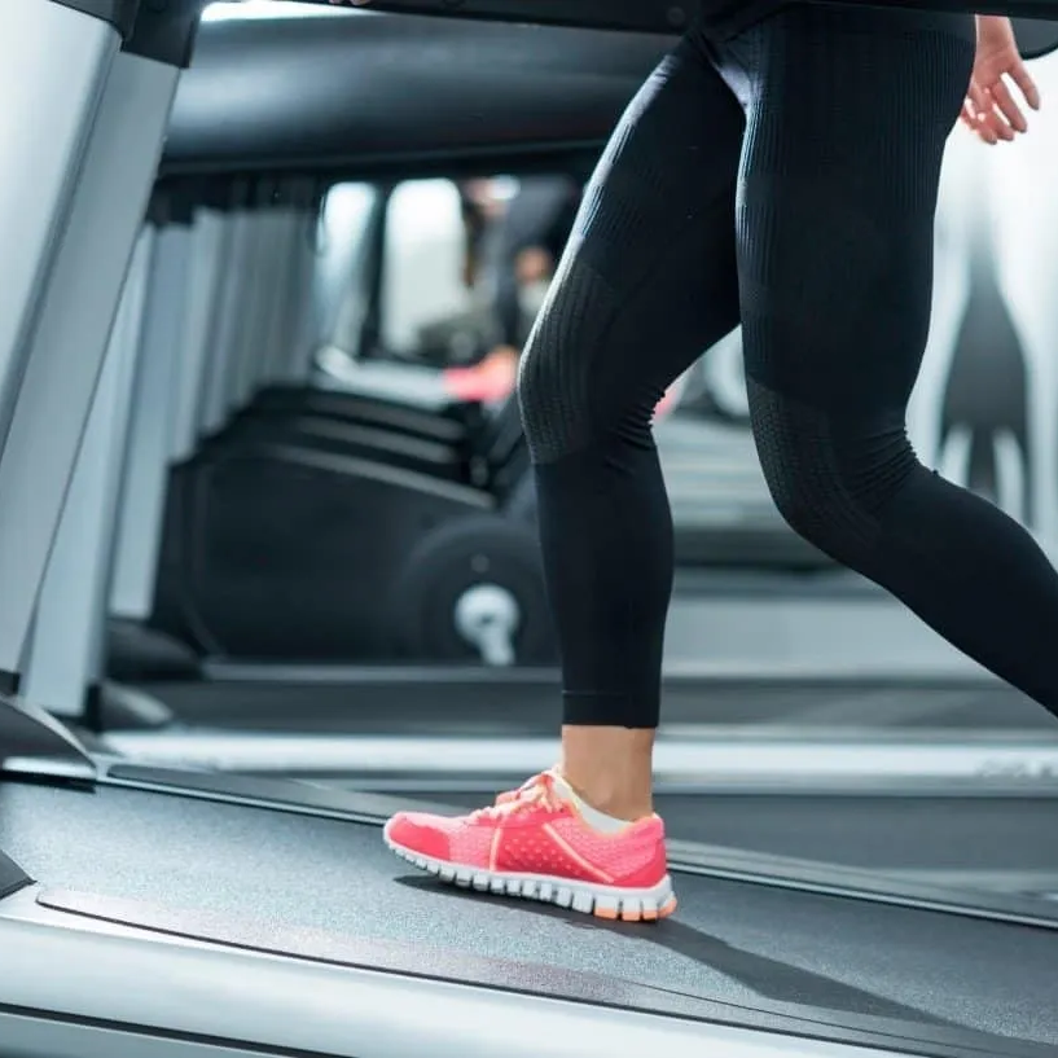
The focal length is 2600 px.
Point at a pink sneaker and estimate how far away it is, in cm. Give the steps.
Location: (541, 852)
Endpoints: (387, 826), (670, 879)
Size in pixels = sqrt((670 - 387)^2 + (879 - 826)^2) = 288 px
True size ≈ 25.5 cm
Distance from the camera = focal length * true size / size in pixels = 2600 * 25.5 / 288 = 230.2 cm
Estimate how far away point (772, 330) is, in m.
2.08
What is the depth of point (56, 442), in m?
2.62
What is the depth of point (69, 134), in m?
2.09
